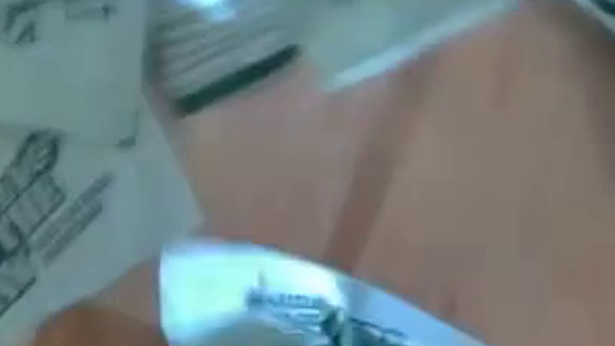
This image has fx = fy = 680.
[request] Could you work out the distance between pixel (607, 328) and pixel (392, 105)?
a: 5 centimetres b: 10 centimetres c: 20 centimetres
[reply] a
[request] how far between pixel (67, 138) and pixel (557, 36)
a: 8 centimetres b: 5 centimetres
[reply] a
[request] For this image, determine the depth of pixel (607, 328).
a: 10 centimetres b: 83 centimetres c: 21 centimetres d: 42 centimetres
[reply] a
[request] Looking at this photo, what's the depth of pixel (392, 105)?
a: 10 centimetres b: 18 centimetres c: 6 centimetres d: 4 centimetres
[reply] a
